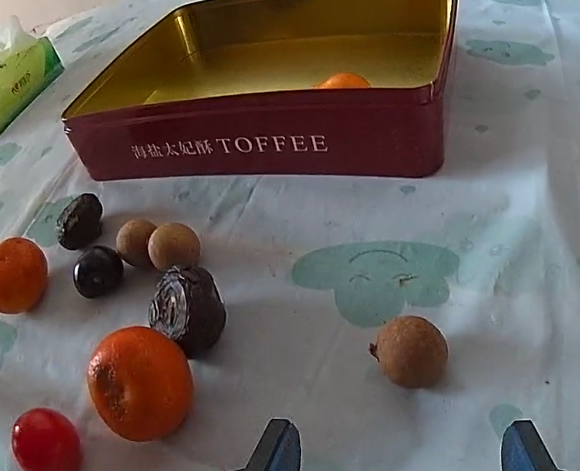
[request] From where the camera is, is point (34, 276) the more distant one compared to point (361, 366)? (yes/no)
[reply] Yes
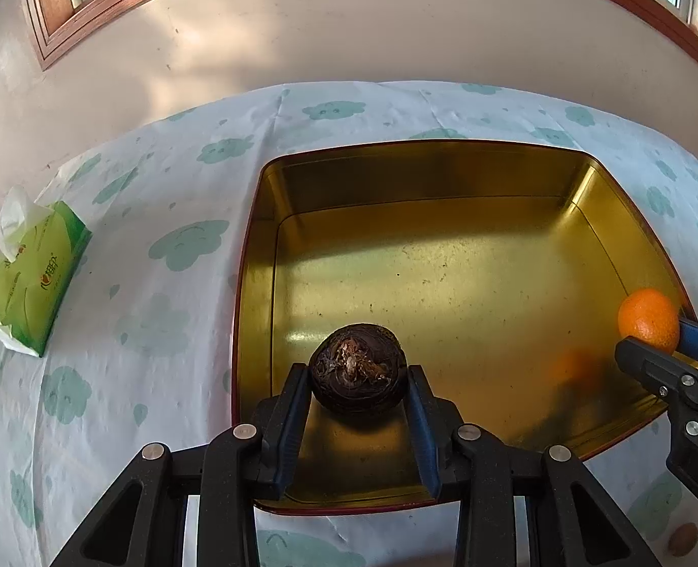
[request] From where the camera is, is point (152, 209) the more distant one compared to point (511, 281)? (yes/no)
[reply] Yes
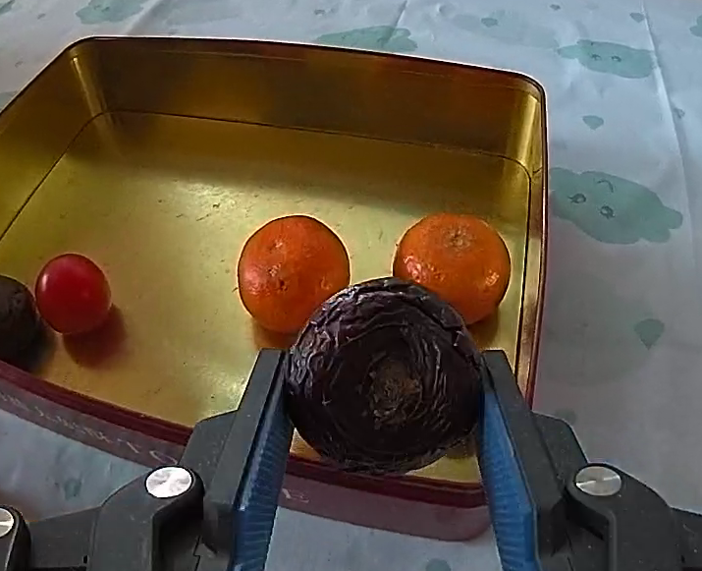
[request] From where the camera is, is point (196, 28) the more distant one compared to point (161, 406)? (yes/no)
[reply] Yes
